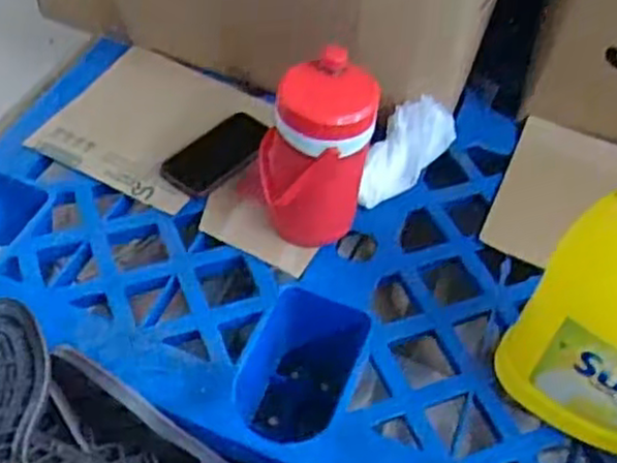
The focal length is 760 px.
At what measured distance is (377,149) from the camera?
0.986 metres

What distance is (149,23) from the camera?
1125mm

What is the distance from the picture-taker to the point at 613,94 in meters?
1.015

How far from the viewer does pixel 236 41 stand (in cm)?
110.1

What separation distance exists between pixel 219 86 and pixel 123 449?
1.772 ft

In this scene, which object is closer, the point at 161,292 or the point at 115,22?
the point at 161,292

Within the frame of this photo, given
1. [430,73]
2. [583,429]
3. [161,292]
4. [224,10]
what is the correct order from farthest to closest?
[224,10], [430,73], [161,292], [583,429]

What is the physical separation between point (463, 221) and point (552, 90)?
23.5 cm

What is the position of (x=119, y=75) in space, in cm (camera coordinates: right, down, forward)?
(-27.3, -22.5, 108.3)

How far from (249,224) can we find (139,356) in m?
0.212

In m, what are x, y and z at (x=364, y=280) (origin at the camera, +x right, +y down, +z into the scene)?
(0.071, 0.062, 0.966)

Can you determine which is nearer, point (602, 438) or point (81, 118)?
point (602, 438)

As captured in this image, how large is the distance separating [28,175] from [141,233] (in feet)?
0.620

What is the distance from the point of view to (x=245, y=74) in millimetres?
1115

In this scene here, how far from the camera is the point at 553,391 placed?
0.745m

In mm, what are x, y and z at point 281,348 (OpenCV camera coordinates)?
(-34, 147, 949)

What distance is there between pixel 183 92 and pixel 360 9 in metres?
0.299

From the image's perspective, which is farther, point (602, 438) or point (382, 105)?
point (382, 105)

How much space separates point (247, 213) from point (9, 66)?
0.657 meters

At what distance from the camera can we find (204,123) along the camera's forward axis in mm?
1050

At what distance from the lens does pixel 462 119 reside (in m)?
1.130

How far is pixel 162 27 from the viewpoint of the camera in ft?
3.688

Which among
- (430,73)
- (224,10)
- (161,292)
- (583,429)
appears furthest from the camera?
(224,10)
